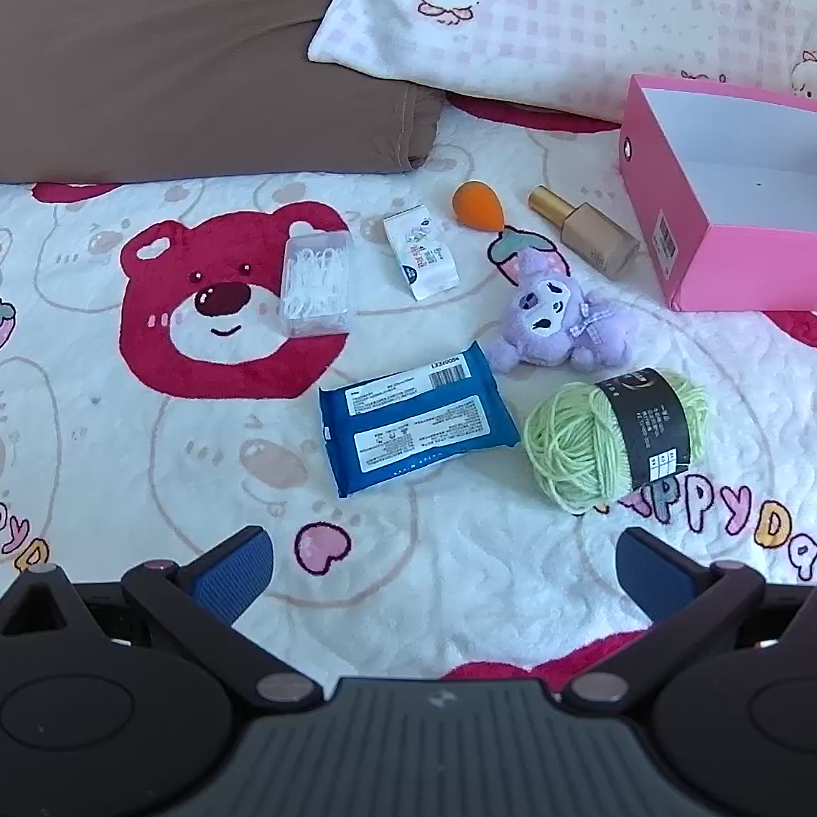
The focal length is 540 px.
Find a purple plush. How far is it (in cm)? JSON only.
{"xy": [551, 321], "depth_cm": 37.8}
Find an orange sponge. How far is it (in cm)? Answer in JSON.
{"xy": [476, 205], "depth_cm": 44.3}
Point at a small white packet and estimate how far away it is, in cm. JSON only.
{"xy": [412, 231], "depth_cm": 44.6}
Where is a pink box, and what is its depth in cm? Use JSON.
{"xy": [767, 202], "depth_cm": 46.4}
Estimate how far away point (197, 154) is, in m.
0.486
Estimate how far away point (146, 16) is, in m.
0.397
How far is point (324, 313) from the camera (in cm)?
40.5
